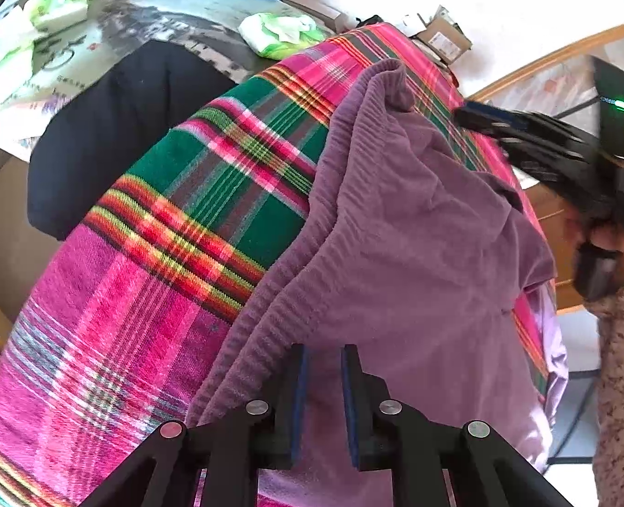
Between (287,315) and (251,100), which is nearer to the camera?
(287,315)

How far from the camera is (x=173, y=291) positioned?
0.351 ft

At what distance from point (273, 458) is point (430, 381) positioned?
0.433ft

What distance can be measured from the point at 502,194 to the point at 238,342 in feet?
1.227

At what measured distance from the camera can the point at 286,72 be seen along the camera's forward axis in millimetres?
183

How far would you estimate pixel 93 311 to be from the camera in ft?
0.281

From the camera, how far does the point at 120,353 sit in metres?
0.087

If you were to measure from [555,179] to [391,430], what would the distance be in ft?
0.565

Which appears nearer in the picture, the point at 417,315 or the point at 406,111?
the point at 417,315

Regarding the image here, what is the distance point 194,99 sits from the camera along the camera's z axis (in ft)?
0.783

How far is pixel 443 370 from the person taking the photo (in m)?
0.165

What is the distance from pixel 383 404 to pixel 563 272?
1435 millimetres

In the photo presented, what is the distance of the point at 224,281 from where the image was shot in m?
0.121

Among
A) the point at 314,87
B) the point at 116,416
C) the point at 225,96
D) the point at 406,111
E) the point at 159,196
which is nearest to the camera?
the point at 116,416

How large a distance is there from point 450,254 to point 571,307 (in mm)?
1177

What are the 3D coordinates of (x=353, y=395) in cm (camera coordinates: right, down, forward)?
(1.3, 4.5, 8.2)

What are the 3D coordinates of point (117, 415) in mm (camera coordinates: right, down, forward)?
(-77, 60, 78)

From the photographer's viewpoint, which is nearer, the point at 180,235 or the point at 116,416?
the point at 116,416

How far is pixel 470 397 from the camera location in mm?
172

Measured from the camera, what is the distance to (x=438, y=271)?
18.2 centimetres

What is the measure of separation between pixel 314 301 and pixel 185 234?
65mm

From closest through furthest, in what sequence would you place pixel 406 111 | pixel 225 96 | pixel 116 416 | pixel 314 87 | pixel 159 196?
1. pixel 116 416
2. pixel 159 196
3. pixel 225 96
4. pixel 314 87
5. pixel 406 111

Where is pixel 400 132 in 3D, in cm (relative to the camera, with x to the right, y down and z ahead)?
(6.4, -9.1, 19.0)
